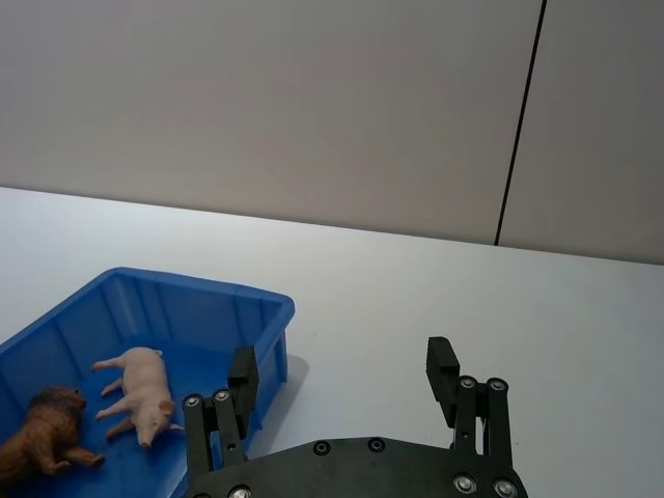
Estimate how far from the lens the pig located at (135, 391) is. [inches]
11.7 in
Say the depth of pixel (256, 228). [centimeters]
57.9 cm
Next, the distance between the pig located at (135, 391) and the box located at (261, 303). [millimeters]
111 mm
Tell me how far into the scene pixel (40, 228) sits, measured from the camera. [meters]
0.599 m
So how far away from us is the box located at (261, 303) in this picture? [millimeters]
325 mm
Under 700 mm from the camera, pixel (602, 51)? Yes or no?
Yes
